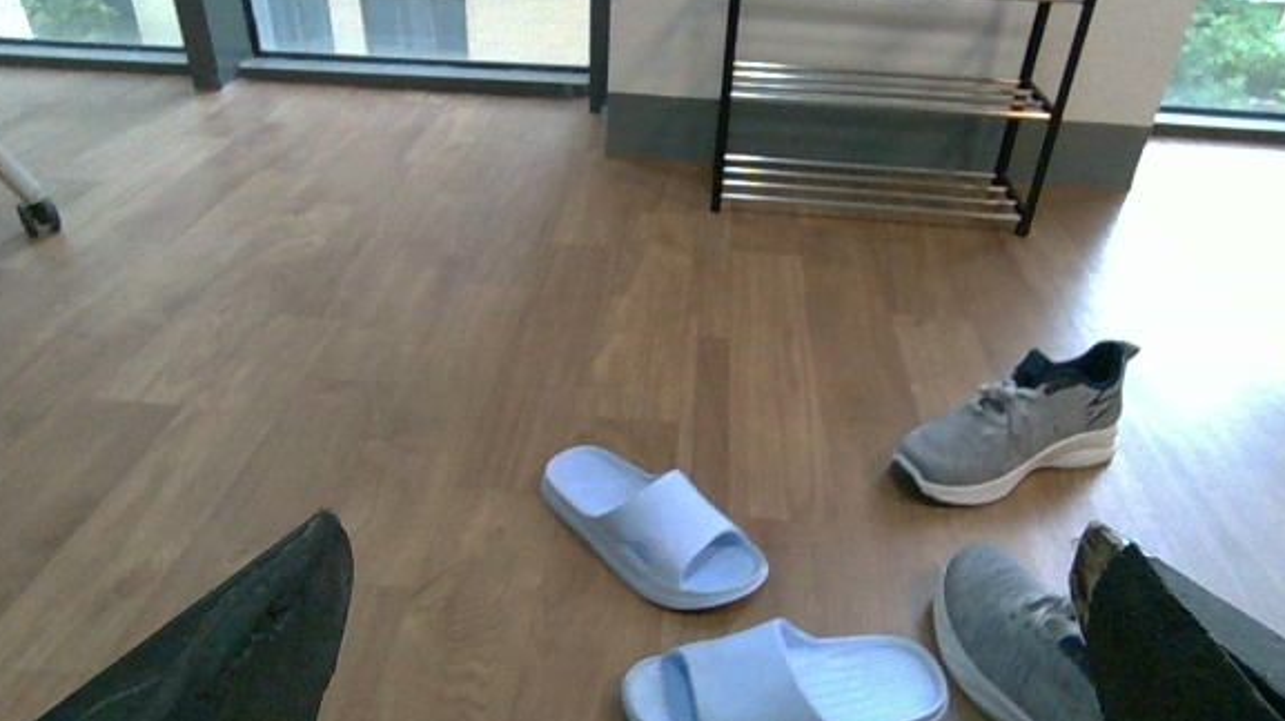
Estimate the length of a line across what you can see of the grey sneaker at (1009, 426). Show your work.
Actual size ~ 22.7 cm
Edge pixels: (899, 465), (1120, 388)
Apparent size = sqrt((1120 - 899)**2 + (465 - 388)**2) = 234 px
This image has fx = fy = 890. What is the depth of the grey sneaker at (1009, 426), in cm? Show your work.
Depth = focal length * actual size / apparent size = 890 * 22.7 / 234 = 86.3 cm
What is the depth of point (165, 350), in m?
1.06
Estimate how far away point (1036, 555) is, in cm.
79.3
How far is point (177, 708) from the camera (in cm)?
6.9
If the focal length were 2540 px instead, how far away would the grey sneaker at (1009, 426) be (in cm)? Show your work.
Depth = focal length * actual size / apparent size = 2540 * 22.7 / 234 = 246.4 cm
